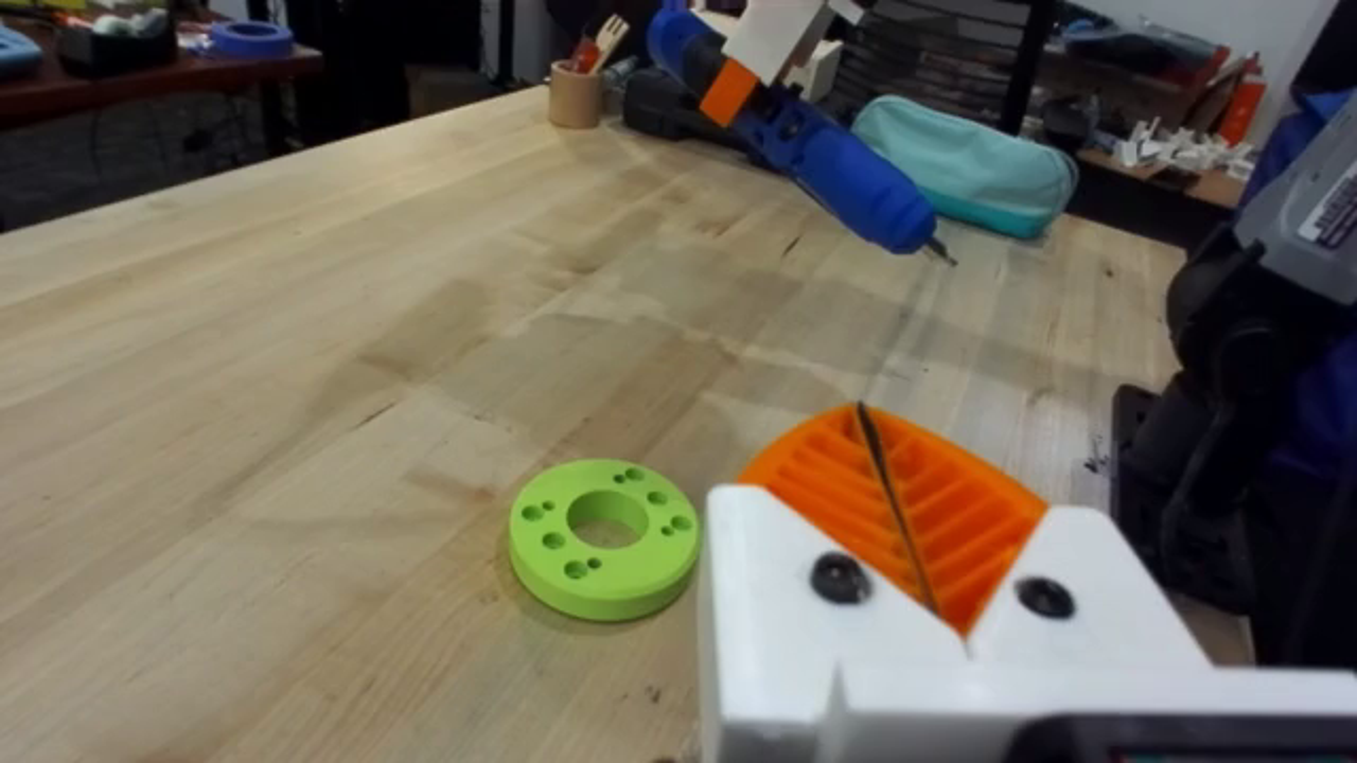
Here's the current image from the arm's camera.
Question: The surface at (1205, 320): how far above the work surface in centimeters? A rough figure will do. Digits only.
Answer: 13

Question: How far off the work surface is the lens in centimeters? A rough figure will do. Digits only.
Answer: 27

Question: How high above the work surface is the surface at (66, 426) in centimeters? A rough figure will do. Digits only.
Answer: 0

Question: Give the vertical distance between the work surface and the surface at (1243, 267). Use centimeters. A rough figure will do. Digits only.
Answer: 15

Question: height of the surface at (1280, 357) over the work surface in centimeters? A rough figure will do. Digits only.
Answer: 12

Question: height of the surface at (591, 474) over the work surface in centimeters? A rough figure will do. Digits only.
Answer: 2

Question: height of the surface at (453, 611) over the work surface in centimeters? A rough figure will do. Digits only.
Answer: 0

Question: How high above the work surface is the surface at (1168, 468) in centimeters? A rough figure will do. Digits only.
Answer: 3

